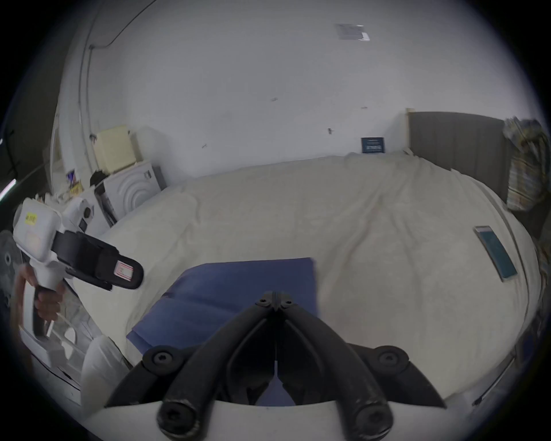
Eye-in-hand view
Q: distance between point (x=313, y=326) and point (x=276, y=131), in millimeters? 1193 millimeters
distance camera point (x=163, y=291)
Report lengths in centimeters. 25.3 centimeters
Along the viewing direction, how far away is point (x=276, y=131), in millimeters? 1046 millimeters
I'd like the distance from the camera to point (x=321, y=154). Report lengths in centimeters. 107.1 centimeters
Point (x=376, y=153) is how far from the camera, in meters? 0.912 meters
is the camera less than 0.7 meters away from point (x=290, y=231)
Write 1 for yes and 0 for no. 1
